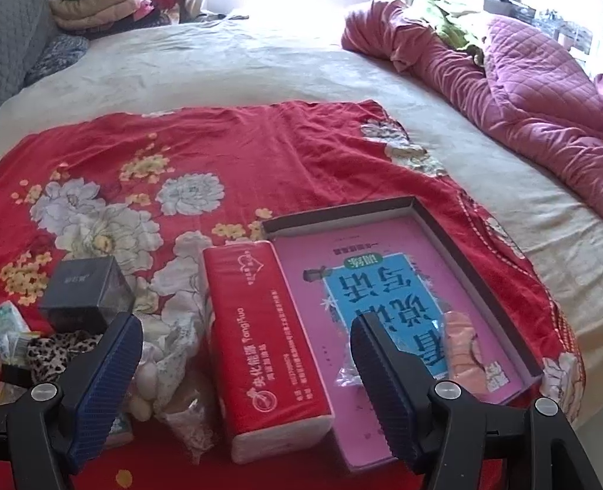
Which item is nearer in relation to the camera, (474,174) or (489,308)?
(489,308)

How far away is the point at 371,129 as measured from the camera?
70.2cm

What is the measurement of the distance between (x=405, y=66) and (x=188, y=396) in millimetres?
1051

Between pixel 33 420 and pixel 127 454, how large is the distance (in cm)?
25.8

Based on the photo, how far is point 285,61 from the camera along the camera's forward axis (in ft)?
3.382

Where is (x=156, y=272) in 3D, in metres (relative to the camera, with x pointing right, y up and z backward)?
(-0.171, -0.034, -0.408)

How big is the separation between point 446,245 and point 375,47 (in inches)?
34.77

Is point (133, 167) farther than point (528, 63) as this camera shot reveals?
No

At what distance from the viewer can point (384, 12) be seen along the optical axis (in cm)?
99.8

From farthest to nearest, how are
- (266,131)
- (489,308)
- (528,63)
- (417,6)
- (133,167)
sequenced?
(417,6) → (528,63) → (266,131) → (133,167) → (489,308)

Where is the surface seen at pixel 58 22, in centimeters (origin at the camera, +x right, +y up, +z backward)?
(-122.1, 115.4, -129.9)

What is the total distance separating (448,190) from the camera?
0.534 m

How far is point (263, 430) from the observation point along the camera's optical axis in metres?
0.218

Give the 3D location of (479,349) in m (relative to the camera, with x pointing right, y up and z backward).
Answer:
(0.188, -0.109, -0.337)

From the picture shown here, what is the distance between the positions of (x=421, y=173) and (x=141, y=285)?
18.97 inches

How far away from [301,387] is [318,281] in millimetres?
184

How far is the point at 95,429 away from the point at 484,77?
42.52 inches

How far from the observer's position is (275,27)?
1.447 metres

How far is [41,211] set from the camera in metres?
0.478

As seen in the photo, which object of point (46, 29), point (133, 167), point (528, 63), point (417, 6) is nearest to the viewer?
point (133, 167)

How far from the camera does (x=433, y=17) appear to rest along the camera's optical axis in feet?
3.222

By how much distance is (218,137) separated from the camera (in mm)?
655
